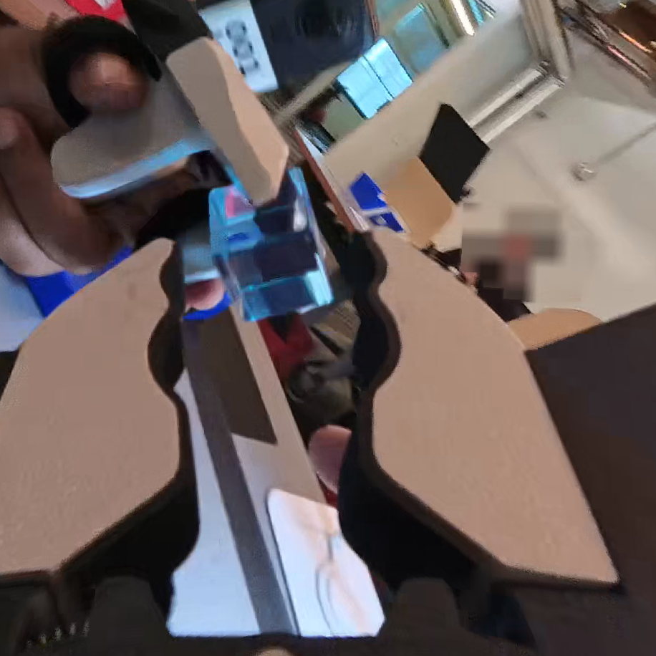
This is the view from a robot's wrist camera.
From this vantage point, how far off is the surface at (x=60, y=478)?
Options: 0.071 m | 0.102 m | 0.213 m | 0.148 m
0.071 m
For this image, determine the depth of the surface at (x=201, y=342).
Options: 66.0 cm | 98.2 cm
66.0 cm
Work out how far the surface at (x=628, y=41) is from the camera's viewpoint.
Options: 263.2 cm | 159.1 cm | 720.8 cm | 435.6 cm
435.6 cm
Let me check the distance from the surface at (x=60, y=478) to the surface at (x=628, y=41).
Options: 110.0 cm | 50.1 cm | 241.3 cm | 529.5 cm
529.5 cm
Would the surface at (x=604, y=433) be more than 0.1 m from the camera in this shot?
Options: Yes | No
No
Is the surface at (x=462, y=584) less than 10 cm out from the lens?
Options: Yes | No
Yes
